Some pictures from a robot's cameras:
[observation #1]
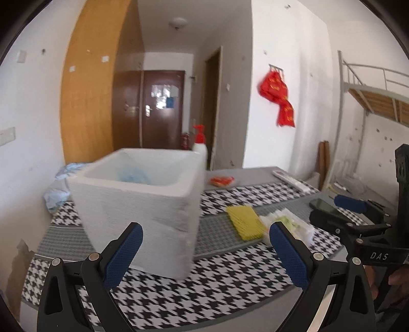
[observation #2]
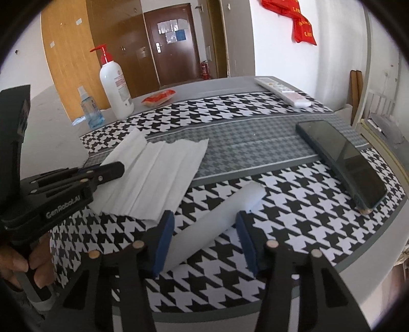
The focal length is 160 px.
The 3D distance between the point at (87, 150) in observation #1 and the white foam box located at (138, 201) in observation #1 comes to 5 feet.
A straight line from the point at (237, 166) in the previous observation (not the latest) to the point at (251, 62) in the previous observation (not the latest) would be 4 feet long.
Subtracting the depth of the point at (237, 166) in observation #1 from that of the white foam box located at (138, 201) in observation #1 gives -5 feet.
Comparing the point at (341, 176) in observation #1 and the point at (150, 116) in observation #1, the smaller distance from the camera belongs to the point at (341, 176) in observation #1.
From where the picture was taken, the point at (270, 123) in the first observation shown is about 5 feet away.
